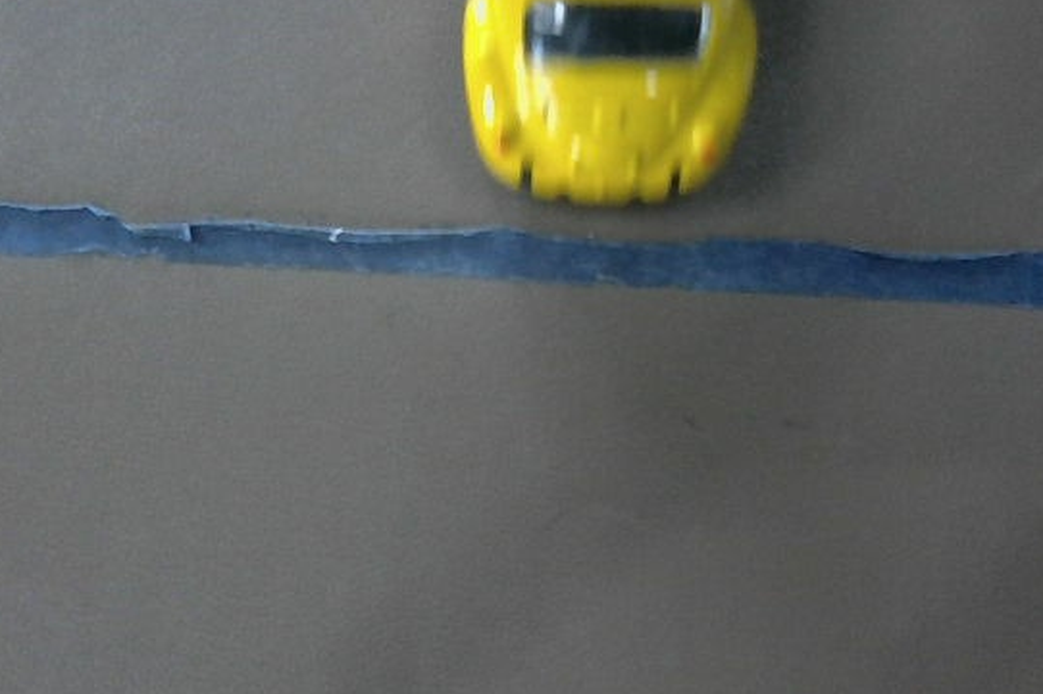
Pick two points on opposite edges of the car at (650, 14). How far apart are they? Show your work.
Physical span ≈ 4.6 cm
Edges: (464, 14), (753, 14)
Apparent span = 753 − 464 = 289 px
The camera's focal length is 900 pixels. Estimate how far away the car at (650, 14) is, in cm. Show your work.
Depth = focal length × physical span ÷ apparent span = 900 × 4.6 ÷ 289 = 14.3 cm
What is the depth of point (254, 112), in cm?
16.1
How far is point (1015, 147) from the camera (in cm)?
15.7
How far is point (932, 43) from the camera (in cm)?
16.0
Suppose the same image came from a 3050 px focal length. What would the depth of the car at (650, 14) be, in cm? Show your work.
Depth = focal length × physical span ÷ apparent span = 3050 × 4.6 ÷ 289 = 48.5 cm
